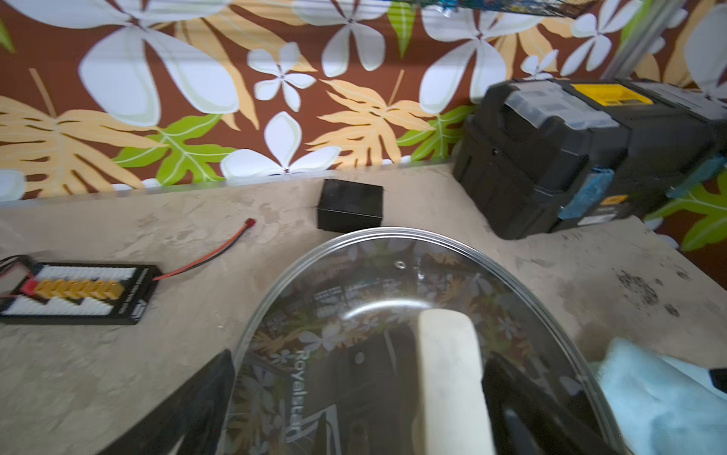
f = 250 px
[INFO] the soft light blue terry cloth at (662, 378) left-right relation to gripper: right
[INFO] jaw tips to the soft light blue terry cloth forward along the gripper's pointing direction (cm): 11
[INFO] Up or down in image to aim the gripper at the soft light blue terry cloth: down
